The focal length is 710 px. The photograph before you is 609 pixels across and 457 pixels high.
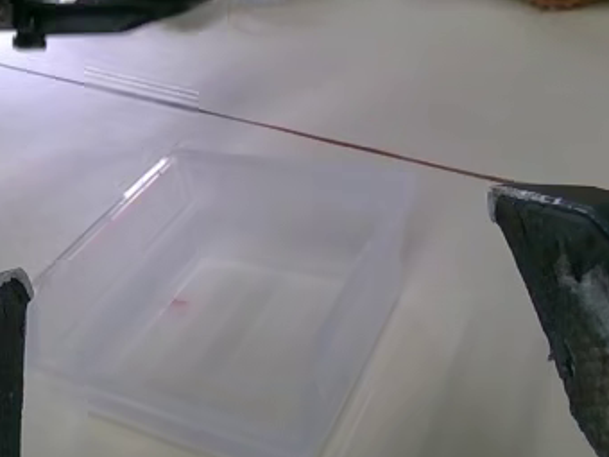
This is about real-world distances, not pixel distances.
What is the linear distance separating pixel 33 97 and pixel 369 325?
29.8cm

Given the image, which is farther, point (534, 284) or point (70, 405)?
point (70, 405)

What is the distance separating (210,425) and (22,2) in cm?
18.3

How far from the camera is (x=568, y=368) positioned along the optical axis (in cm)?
8.7

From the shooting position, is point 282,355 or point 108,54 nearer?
point 282,355

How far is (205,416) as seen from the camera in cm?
20.5

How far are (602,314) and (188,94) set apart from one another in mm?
365

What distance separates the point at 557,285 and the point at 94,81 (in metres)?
0.40

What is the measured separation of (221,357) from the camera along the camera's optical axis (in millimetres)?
227

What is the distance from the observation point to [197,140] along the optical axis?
1.193 ft

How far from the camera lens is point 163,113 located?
39.8 centimetres

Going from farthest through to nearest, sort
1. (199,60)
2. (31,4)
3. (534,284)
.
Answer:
(199,60) > (31,4) > (534,284)

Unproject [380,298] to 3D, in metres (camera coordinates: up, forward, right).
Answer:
(-0.024, 0.251, 0.026)

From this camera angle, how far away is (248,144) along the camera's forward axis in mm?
354

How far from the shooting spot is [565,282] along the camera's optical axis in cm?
8.6

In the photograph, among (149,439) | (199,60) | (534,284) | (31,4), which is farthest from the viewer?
(199,60)

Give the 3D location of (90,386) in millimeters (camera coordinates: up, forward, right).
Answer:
(-50, 215, -67)

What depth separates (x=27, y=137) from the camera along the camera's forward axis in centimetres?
38.3

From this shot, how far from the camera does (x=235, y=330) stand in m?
0.24

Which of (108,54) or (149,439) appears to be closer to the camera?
(149,439)

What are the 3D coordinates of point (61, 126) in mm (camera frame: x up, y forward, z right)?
(59, 392, -139)

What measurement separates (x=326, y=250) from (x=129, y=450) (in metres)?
0.11

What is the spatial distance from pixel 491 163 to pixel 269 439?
0.17m
